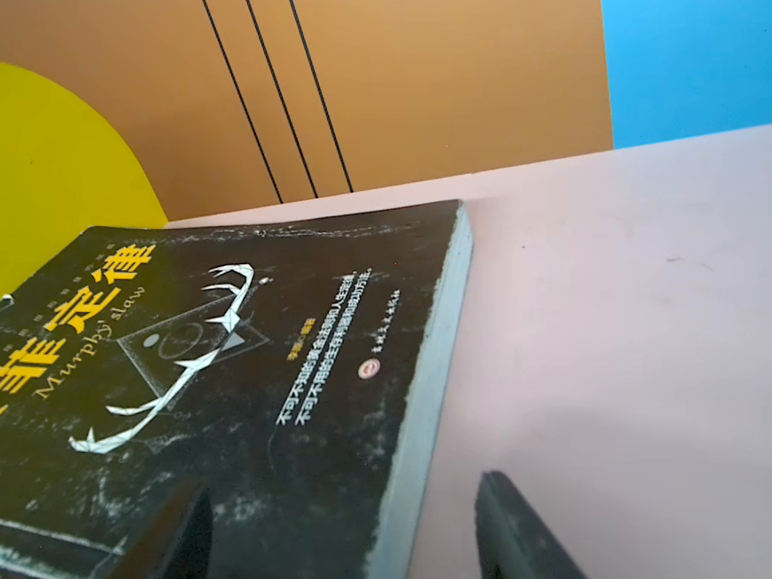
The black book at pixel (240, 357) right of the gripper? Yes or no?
No.
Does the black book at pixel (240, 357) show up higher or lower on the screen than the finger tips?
Higher.
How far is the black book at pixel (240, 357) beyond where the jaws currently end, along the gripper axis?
Approximately 0.053 metres.
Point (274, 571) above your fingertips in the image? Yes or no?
No.
